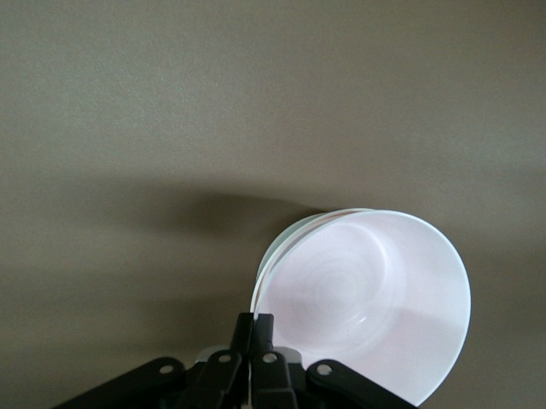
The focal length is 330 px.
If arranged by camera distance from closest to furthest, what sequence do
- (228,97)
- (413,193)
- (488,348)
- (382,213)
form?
(382,213) < (228,97) < (413,193) < (488,348)

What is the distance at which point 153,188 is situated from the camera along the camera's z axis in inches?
7.80

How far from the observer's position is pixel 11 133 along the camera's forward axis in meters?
0.176

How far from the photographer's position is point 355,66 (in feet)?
0.690

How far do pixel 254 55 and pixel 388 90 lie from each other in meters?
0.091

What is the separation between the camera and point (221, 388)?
0.095 metres

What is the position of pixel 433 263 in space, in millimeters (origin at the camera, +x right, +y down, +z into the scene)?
(89, 31, 185)

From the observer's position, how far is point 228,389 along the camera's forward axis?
0.317 feet

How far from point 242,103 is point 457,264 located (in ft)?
0.496

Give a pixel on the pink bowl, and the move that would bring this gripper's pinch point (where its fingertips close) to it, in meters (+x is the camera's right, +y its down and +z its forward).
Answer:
(367, 298), offset (0.071, -0.003, 0.053)

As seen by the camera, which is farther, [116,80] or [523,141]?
[523,141]

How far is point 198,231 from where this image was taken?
0.686ft

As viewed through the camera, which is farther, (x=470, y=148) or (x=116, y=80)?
(x=470, y=148)

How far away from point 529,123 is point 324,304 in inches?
8.24

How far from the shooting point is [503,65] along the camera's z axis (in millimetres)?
235

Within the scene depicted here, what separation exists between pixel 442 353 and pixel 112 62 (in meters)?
0.241

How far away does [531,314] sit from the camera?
290mm

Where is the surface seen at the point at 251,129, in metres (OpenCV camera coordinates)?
(-0.015, -0.048, 0.204)
